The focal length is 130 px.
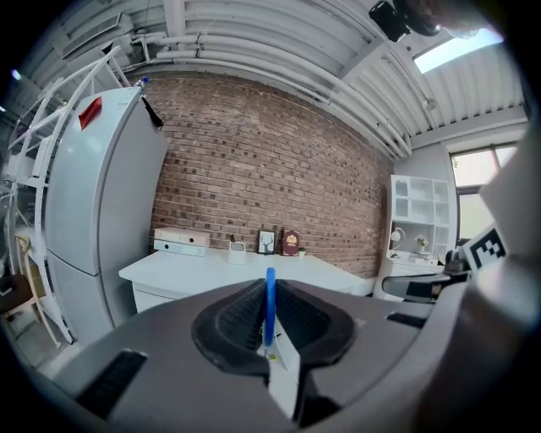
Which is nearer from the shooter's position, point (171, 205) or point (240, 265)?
point (240, 265)

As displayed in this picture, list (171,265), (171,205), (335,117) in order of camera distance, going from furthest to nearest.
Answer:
(335,117), (171,205), (171,265)

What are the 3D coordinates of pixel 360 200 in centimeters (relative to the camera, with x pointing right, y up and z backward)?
(122.2, 20.9, -151.2)

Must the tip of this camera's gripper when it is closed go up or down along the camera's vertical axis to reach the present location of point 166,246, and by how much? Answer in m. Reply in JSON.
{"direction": "down", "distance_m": 0.130}

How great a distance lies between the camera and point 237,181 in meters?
1.020

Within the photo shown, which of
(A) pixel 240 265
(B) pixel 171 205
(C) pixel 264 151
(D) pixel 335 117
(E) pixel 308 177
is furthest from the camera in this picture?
(D) pixel 335 117

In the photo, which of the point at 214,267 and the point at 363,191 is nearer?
the point at 214,267

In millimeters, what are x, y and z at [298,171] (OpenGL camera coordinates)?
(283, 446, -1205)

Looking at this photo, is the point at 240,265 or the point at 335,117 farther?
the point at 335,117

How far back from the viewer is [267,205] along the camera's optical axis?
3.613 feet

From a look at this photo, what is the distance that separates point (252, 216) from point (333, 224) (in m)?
0.906

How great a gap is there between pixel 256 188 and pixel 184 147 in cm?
71.6

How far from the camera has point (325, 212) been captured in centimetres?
129.9

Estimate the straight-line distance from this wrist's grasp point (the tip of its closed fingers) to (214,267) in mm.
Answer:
618

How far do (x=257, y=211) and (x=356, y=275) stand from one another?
1.632 m

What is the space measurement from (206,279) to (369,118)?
2738 mm

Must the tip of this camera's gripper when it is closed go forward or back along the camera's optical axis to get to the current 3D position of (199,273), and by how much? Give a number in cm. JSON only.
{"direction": "forward", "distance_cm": 39.7}

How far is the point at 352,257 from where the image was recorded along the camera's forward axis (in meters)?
1.461

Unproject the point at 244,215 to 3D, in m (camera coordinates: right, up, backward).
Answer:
(-0.210, 0.009, -1.038)

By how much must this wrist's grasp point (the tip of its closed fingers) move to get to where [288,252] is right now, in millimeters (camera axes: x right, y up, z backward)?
(150, -256, -951)

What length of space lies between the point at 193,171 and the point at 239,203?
461mm

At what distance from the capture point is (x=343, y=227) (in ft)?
4.575

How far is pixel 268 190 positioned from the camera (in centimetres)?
110.4

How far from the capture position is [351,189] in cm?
145.2

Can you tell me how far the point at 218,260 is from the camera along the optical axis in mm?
727

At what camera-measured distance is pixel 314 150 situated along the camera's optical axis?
127.5cm

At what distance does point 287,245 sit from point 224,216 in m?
0.583
